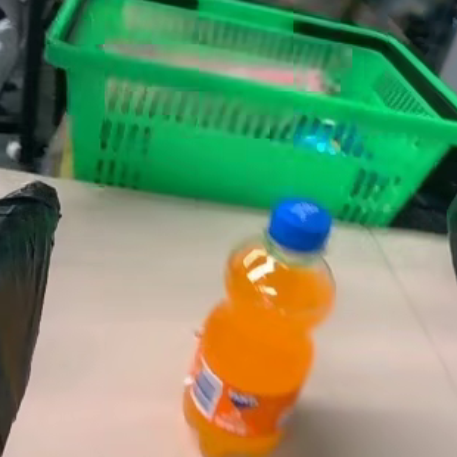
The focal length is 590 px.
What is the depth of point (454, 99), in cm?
57.0
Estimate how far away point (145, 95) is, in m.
0.526
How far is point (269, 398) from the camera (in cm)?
29.9
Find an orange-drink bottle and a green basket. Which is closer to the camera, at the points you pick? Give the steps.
Orange-drink bottle: pixel (252, 361), depth ≈ 29.5 cm
Green basket: pixel (161, 124), depth ≈ 54.1 cm
Comparison: 29.5 < 54.1
Closer to the camera: orange-drink bottle
